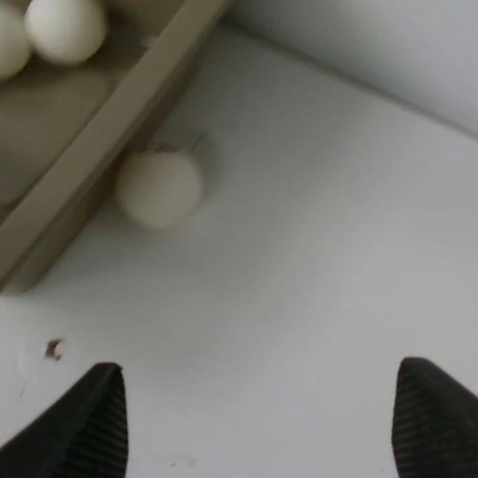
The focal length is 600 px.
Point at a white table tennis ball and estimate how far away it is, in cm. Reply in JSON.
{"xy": [64, 22], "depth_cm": 30.9}
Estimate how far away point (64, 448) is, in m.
0.085
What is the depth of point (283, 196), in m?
0.303
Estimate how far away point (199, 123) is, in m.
0.320
